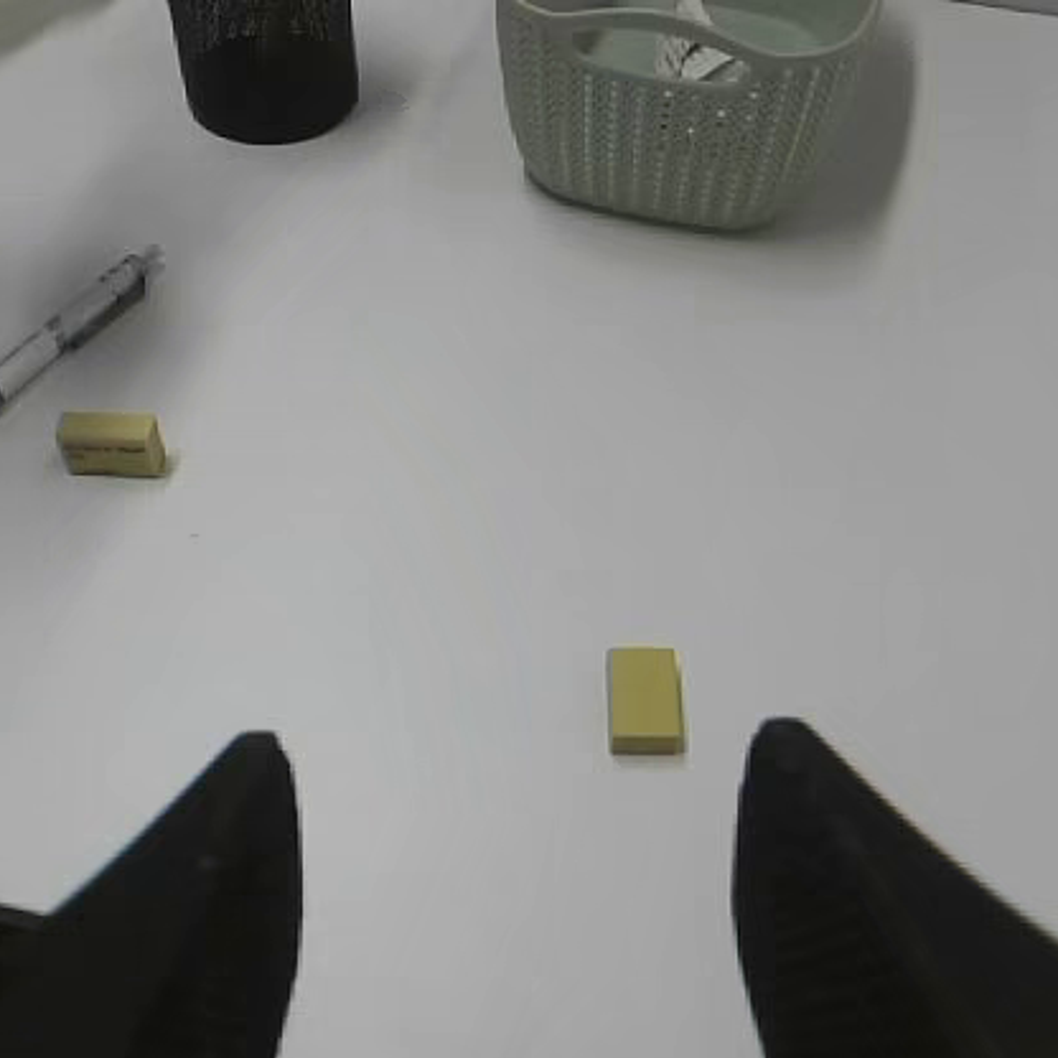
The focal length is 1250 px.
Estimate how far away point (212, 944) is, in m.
0.090
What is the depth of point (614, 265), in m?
0.514
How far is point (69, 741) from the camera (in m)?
0.375
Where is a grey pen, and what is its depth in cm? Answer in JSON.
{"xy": [82, 319], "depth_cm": 47.4}
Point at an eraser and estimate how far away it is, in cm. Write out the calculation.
Position in the image: (647, 705)
Endpoints: (645, 649), (645, 754)
Size in the image = 754 - 649 = 105 px
Actual size ~ 3.3 cm
Distance from the camera = focal length * actual size / size in the image = 1250 * 3.3 / 105 = 39.3 cm
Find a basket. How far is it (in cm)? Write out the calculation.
Position in the image: (619, 138)
Endpoints: (509, 114), (840, 114)
Size in the image = 840 - 509 = 331 px
Actual size ~ 13.2 cm
Distance from the camera = focal length * actual size / size in the image = 1250 * 13.2 / 331 = 49.8 cm
